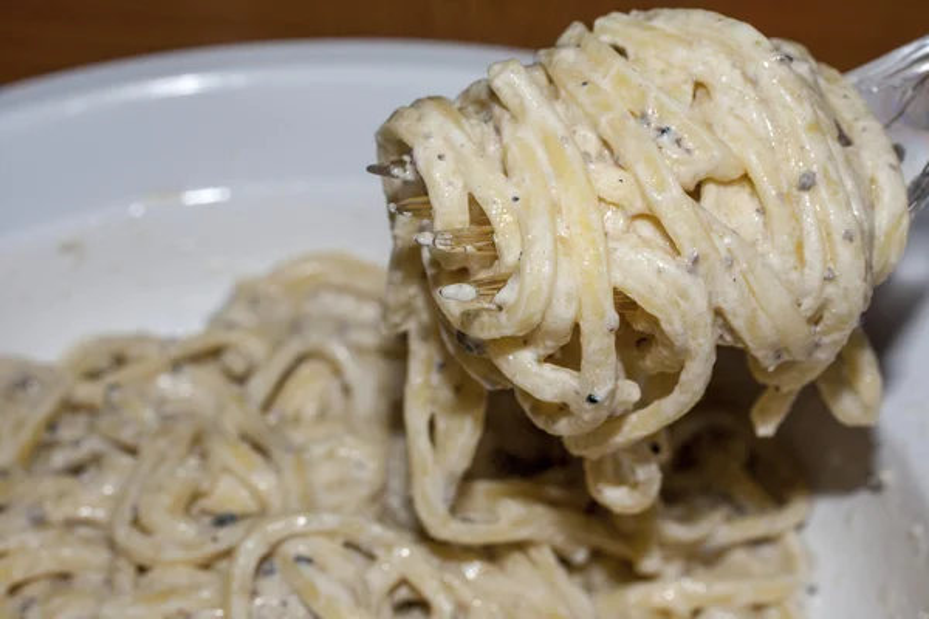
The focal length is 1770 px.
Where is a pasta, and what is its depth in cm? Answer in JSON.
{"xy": [646, 232], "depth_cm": 22.4}
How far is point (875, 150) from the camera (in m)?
0.235
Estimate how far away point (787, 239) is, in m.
0.224
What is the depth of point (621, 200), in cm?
22.2
